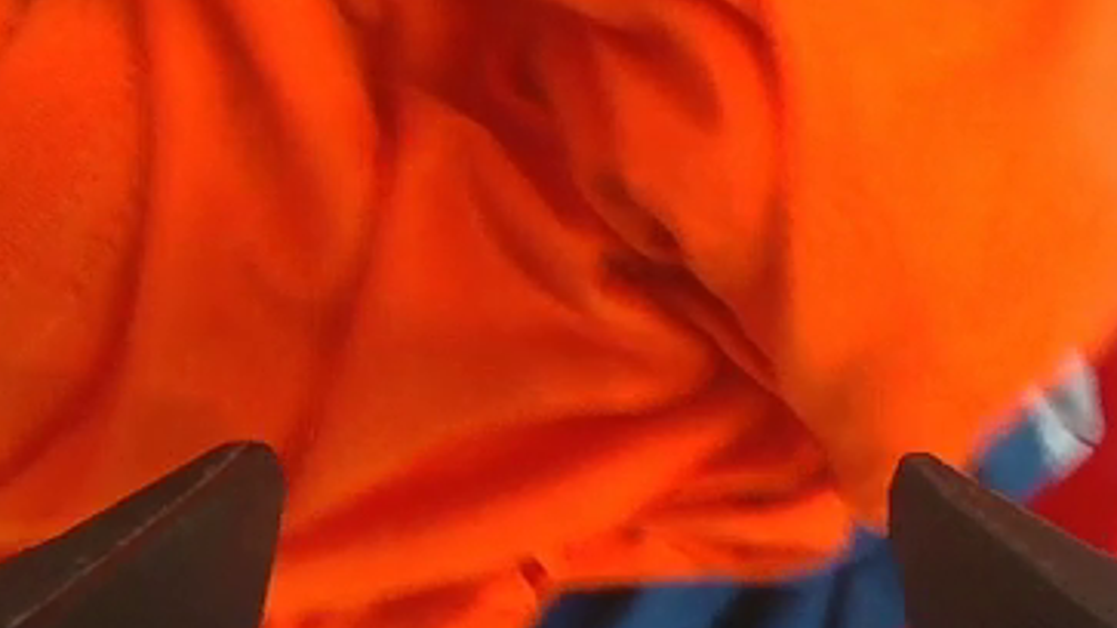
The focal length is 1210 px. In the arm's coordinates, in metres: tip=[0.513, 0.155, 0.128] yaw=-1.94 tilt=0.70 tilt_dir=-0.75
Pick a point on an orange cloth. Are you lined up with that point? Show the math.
Orange cloth: pixel (570, 56)
Spot straight below the gripper: (504, 394)
Offset right in the picture: about 0.007 m
Offset up in the picture: about 0.050 m
Picture right, in the arm's axes = (cos(yaw), sin(yaw)) = (cos(-1.94), sin(-1.94)) = (-0.361, -0.933)
Picture up, in the arm's axes = (-sin(yaw), cos(yaw)) = (0.933, -0.361)
Move = offset right * picture right + offset up * picture up = 0.007 * (-0.361, -0.933) + 0.050 * (0.933, -0.361) = (0.044, -0.025) m
Goal = tip + move = (0.513, 0.155) + (0.044, -0.025) = (0.557, 0.130) m
Distance to move = sqrt(0.044^2 + (-0.025)^2) = 0.051 m
Lined up (within 0.02 m)? 0.051 >= 0.02, so no
